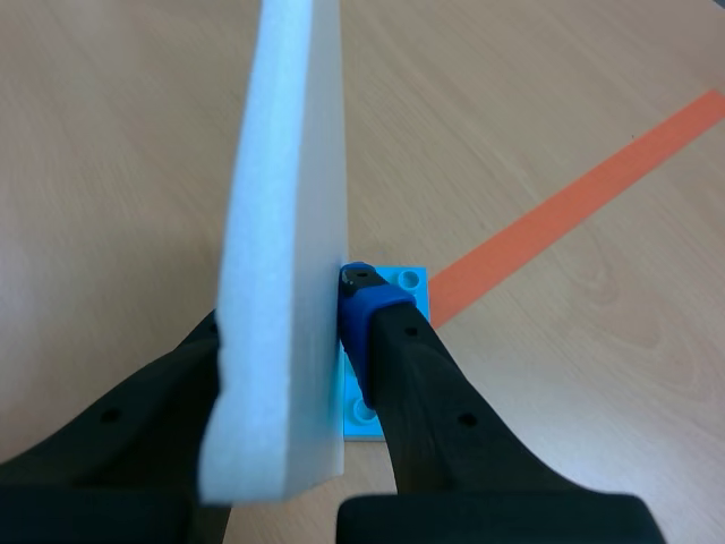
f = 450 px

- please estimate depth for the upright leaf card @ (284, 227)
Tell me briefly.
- About 6.7 centimetres.
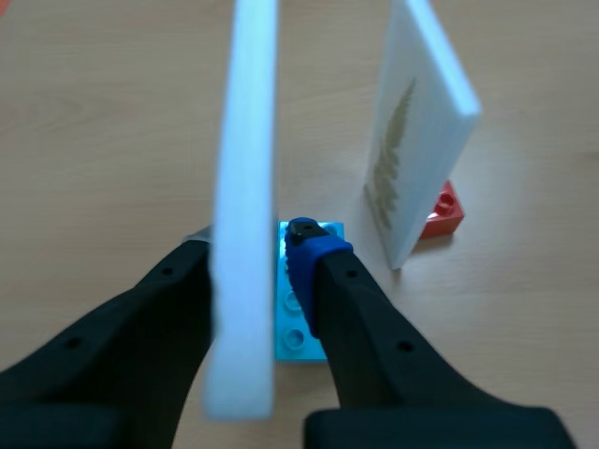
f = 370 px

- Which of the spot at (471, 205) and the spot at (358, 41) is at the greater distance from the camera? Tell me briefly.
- The spot at (358, 41).
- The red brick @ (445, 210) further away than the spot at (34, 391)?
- Yes.
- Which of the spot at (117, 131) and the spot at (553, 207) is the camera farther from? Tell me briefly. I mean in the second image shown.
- The spot at (117, 131) is further.
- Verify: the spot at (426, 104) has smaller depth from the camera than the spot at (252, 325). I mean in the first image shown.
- No.
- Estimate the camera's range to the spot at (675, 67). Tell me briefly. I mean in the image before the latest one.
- Estimated at 29.9 centimetres.
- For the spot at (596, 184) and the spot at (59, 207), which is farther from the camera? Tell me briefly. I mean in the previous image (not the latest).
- The spot at (596, 184) is further away.
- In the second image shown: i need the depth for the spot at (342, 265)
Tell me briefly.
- It's about 9.6 centimetres away.
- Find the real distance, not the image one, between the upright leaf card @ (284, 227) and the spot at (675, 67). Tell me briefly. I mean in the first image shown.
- I get 34.7 centimetres.
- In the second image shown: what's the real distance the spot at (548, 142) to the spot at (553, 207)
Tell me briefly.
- Estimated: 4.3 centimetres.
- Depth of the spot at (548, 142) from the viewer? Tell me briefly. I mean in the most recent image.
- Roughly 21.2 centimetres from the viewpoint.
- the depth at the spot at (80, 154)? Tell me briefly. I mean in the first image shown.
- It's roughly 21.2 centimetres from the lens.
